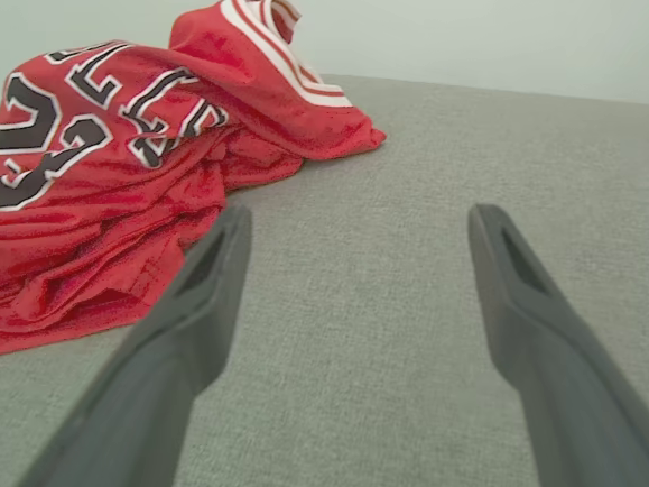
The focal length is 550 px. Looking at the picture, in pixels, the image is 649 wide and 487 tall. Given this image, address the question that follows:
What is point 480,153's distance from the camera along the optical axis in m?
0.377

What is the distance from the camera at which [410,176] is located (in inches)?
14.03

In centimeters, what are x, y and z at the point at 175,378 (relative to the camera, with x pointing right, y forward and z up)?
(-2.1, 7.8, -1.9)

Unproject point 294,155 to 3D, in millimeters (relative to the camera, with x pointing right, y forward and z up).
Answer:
(-20, 363, 60)

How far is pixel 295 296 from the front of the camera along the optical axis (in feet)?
0.924

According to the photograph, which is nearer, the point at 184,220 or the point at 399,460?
the point at 399,460

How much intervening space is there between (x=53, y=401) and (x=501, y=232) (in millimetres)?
233

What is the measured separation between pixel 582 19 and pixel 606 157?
31.7cm

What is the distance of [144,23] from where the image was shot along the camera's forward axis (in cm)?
75.0

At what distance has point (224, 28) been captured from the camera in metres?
0.317

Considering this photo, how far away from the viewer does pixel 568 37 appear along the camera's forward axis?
1.980ft

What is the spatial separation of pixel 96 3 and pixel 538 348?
844 mm

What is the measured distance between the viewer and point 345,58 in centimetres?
69.7

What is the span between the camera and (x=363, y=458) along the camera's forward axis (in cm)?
22.1

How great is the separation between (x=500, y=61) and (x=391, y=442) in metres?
0.552

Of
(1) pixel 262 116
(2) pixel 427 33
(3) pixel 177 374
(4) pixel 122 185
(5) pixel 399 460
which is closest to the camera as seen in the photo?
(3) pixel 177 374

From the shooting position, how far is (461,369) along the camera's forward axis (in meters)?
0.243

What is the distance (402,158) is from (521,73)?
35.8cm

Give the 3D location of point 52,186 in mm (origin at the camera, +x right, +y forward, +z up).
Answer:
(-149, 299, 31)

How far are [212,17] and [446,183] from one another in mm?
180

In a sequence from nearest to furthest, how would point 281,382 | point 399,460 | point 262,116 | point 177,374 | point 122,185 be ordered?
point 177,374
point 399,460
point 281,382
point 122,185
point 262,116

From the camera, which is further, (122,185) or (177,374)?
(122,185)
